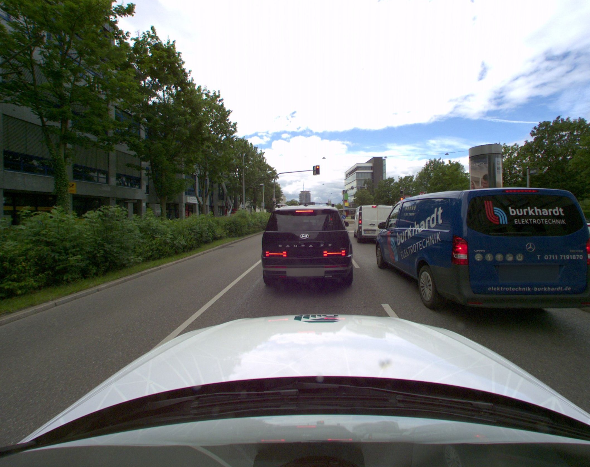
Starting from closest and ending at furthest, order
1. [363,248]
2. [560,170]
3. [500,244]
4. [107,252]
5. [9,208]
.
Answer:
[500,244], [107,252], [363,248], [9,208], [560,170]

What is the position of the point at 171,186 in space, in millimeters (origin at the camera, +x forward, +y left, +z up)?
(20043, 8866, 3422)

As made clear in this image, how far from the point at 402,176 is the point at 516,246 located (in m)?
58.6

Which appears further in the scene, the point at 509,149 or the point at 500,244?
the point at 509,149

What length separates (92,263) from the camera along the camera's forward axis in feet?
24.4

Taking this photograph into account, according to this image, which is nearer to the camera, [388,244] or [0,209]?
[388,244]

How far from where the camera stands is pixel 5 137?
565 inches

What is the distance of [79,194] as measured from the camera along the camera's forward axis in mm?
18636

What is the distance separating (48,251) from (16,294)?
0.88 meters

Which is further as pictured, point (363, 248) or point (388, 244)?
point (363, 248)

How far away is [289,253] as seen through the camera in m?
5.15

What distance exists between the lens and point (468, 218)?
3.33 m

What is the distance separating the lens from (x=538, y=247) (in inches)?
125

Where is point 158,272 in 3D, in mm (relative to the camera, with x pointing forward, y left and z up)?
(8392, 3982, -1101)

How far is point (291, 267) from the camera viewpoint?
499cm

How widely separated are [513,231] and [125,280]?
8.19 m

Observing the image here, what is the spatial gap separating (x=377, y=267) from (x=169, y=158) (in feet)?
65.6

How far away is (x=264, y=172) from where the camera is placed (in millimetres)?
50128

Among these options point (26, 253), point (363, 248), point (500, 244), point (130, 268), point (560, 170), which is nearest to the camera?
point (500, 244)

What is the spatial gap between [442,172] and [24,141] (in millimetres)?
48711

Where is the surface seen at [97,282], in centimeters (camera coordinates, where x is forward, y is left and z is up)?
(692, 469, -112)

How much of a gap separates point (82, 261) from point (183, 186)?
1490 centimetres

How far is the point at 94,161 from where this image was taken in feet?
65.1
